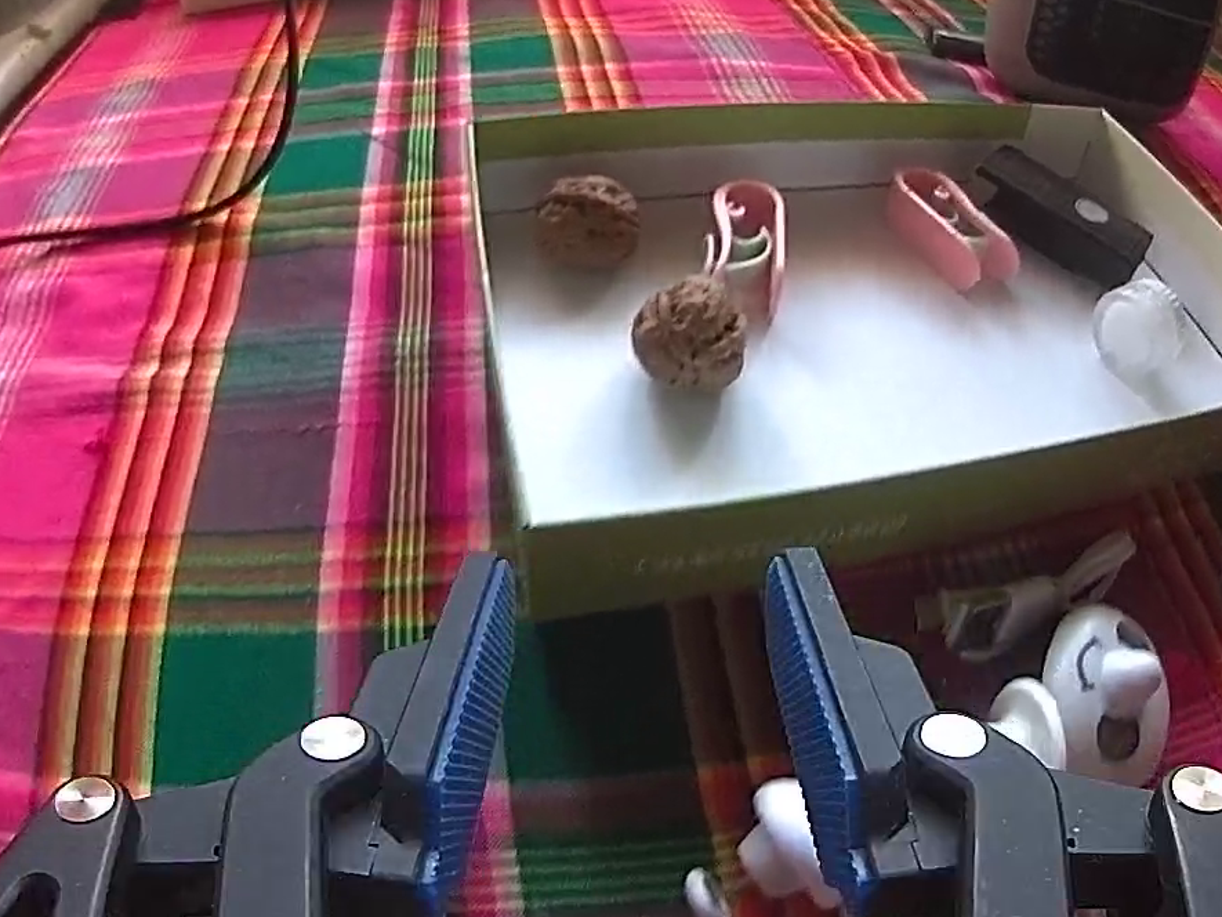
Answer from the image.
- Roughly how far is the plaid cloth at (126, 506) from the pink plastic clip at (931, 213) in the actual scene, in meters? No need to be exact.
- 0.24 m.
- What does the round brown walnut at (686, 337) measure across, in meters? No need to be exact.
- 0.03 m.
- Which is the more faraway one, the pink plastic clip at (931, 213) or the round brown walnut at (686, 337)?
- The pink plastic clip.
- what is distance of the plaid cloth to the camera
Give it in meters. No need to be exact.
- 0.18 m.
